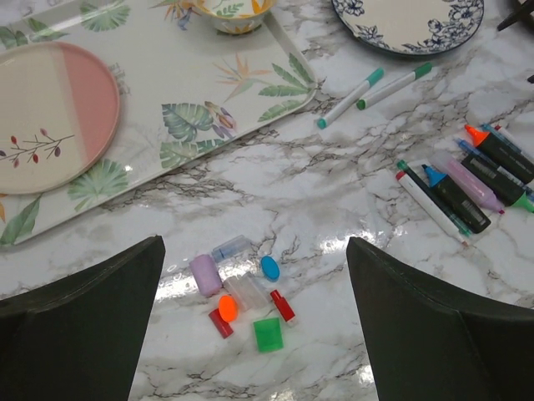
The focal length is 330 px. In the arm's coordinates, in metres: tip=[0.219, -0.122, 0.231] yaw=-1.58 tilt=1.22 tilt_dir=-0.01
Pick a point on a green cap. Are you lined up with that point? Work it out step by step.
Green cap: at (268, 330)
Where the gripper would land, going straight down: (261, 289)
Gap right in the picture ≈ 0.007 m
Gap up in the picture ≈ -0.041 m
Picture right, in the arm's axes = (cos(yaw), sin(yaw)) = (cos(-1.58), sin(-1.58)) = (-0.009, -1.000)
Picture up, in the arm's axes = (-sin(yaw), cos(yaw)) = (1.000, -0.009)
Move = gap right × picture right + gap up × picture up = 0.007 × (-0.009, -1.000) + (-0.041) × (1.000, -0.009) = (-0.041, -0.007) m
New position = tip + move = (0.219, -0.122) + (-0.041, -0.007) = (0.178, -0.129) m
Length of the move = √((-0.041)² + (-0.007)²) = 0.042 m
Lined up (within 0.02 m)? 0.042 ≥ 0.02, so no
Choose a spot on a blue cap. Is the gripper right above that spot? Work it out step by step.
Blue cap: at (435, 175)
Where the gripper would land, going straight down: (261, 289)
Gap right in the picture ≈ 0.205 m
Gap up in the picture ≈ 0.129 m
Picture right, in the arm's axes = (cos(yaw), sin(yaw)) = (cos(-1.58), sin(-1.58)) = (-0.009, -1.000)
Picture up, in the arm's axes = (-sin(yaw), cos(yaw)) = (1.000, -0.009)
Move = gap right × picture right + gap up × picture up = 0.205 × (-0.009, -1.000) + 0.129 × (1.000, -0.009) = (0.127, -0.206) m
New position = tip + move = (0.219, -0.122) + (0.127, -0.206) = (0.346, -0.328) m
Length of the move = √(0.127² + (-0.206)²) = 0.242 m
Lined up (within 0.02 m)? 0.242 ≥ 0.02, so no
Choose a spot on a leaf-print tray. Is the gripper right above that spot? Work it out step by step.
Leaf-print tray: at (198, 87)
Where the gripper would land, going straight down: (261, 289)
Gap right in the picture ≈ -0.083 m
Gap up in the picture ≈ 0.256 m
Picture right, in the arm's axes = (cos(yaw), sin(yaw)) = (cos(-1.58), sin(-1.58)) = (-0.009, -1.000)
Picture up, in the arm's axes = (-sin(yaw), cos(yaw)) = (1.000, -0.009)
Move = gap right × picture right + gap up × picture up = -0.083 × (-0.009, -1.000) + 0.256 × (1.000, -0.009) = (0.257, 0.081) m
New position = tip + move = (0.219, -0.122) + (0.257, 0.081) = (0.476, -0.041) m
Length of the move = √(0.257² + 0.081²) = 0.269 m
Lined up (within 0.02 m)? 0.269 ≥ 0.02, so no
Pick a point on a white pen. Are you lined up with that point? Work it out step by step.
White pen: at (405, 180)
Where the gripper would land, going straight down: (261, 289)
Gap right in the picture ≈ 0.170 m
Gap up in the picture ≈ 0.125 m
Picture right, in the arm's axes = (cos(yaw), sin(yaw)) = (cos(-1.58), sin(-1.58)) = (-0.009, -1.000)
Picture up, in the arm's axes = (-sin(yaw), cos(yaw)) = (1.000, -0.009)
Move = gap right × picture right + gap up × picture up = 0.170 × (-0.009, -1.000) + 0.125 × (1.000, -0.009) = (0.123, -0.171) m
New position = tip + move = (0.219, -0.122) + (0.123, -0.171) = (0.342, -0.293) m
Length of the move = √(0.123² + (-0.171)²) = 0.211 m
Lined up (within 0.02 m)? 0.211 ≥ 0.02, so no
